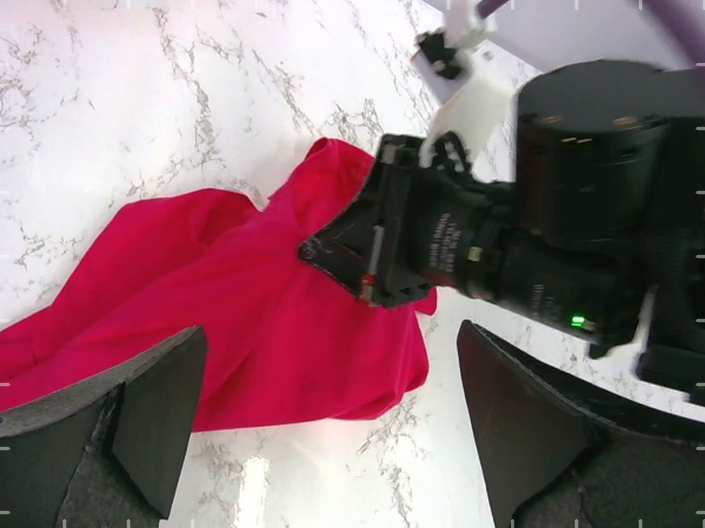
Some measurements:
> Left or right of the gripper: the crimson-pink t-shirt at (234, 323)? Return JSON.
{"answer": "left"}
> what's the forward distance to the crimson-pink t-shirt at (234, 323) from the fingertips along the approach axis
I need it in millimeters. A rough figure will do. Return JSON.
{"answer_mm": 119}
